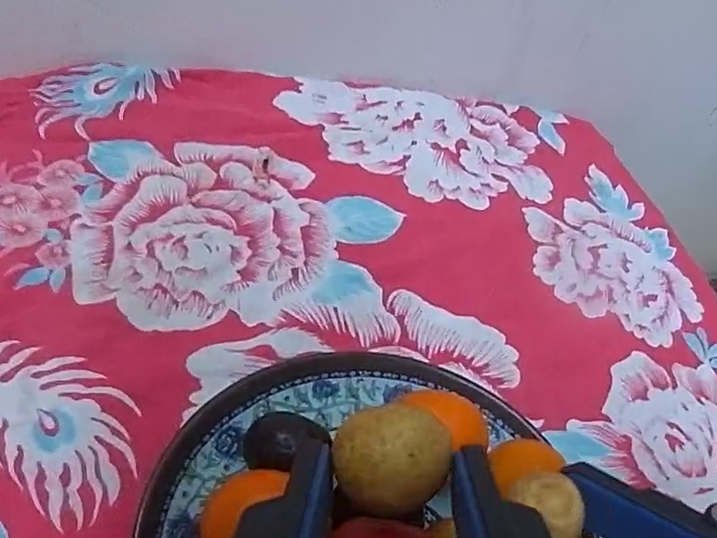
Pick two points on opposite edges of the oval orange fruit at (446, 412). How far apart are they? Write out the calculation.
Real span ≈ 2.8 cm
Edge pixels: (418, 390), (487, 445)
Apparent span = √((487 - 418)² + (445 - 390)²) = 88 px
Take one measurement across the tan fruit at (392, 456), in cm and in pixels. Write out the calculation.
Real span ≈ 2.4 cm
Edge pixels: (382, 406), (405, 513)
Apparent span = √((405 - 382)² + (513 - 406)²) = 109 px
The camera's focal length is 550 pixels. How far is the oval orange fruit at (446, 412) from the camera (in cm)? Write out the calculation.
Distance = focal length × real span / apparent span = 550 × 2.8 / 88 = 17.5 cm
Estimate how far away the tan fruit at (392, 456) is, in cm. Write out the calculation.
Distance = focal length × real span / apparent span = 550 × 2.4 / 109 = 12.1 cm
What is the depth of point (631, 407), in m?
0.233
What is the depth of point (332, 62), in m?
0.310
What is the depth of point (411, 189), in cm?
27.7
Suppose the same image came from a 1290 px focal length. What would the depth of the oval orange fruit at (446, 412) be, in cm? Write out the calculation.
Distance = focal length × real span / apparent span = 1290 × 2.8 / 88 = 41.0 cm
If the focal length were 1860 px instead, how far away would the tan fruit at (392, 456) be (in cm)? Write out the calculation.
Distance = focal length × real span / apparent span = 1860 × 2.4 / 109 = 41.0 cm
